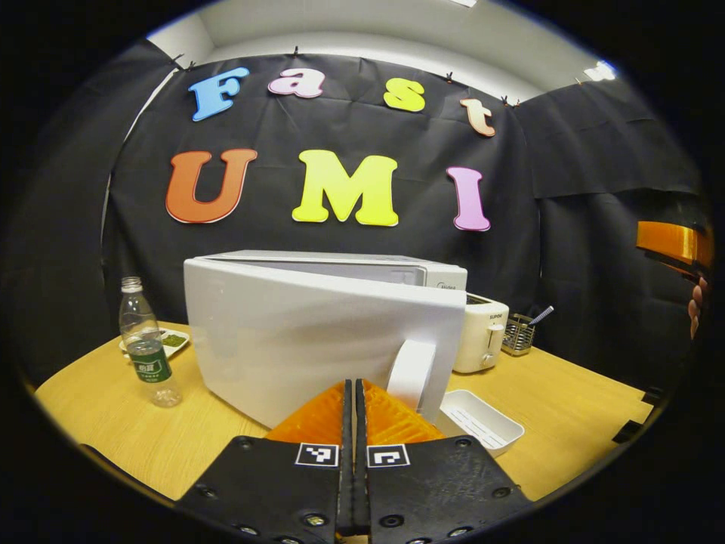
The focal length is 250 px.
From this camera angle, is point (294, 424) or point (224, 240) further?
point (224, 240)

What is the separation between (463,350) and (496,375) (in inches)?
4.50

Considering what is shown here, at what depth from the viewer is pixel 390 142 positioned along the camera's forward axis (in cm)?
79.1

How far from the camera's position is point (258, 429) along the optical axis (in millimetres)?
239

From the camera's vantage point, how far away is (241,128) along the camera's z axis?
64.8 cm

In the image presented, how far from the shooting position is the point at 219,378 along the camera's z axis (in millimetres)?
254

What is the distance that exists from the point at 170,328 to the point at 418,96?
4.609 ft

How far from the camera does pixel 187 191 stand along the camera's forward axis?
60.2cm

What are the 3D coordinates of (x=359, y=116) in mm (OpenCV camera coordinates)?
(-12, -685, 757)

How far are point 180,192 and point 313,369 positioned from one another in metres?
0.803

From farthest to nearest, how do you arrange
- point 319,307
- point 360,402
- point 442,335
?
point 319,307
point 442,335
point 360,402

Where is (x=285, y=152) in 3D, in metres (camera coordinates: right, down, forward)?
(-0.262, -0.468, 0.706)

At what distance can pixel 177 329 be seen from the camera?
544 mm

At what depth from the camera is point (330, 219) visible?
29.88 inches

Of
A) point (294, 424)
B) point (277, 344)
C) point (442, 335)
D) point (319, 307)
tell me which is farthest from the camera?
point (277, 344)

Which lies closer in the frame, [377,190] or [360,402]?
[360,402]

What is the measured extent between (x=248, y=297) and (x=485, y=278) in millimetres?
886

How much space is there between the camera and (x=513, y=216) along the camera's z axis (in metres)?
0.878

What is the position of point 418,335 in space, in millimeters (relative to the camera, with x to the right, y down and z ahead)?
(36, 46, 148)

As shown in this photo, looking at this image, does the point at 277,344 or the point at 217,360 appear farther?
the point at 217,360

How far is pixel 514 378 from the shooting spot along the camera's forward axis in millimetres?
385

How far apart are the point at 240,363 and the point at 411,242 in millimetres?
694

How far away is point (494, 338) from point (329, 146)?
2.694ft
